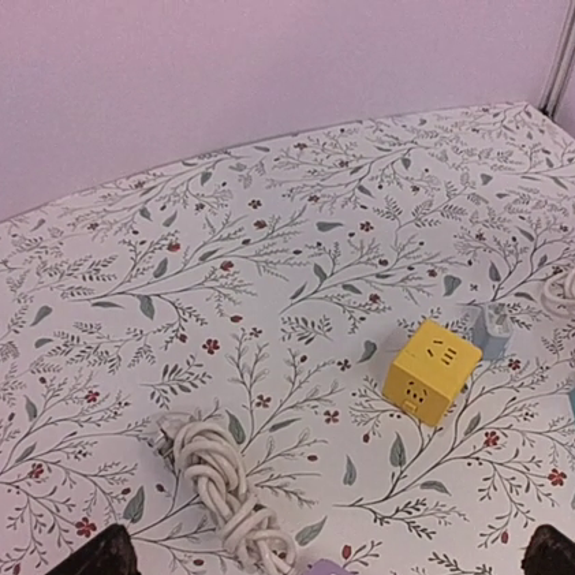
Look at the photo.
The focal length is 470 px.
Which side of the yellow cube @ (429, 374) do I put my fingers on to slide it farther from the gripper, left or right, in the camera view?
Left.
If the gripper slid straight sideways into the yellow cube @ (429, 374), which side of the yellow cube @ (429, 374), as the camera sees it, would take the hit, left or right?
Left.
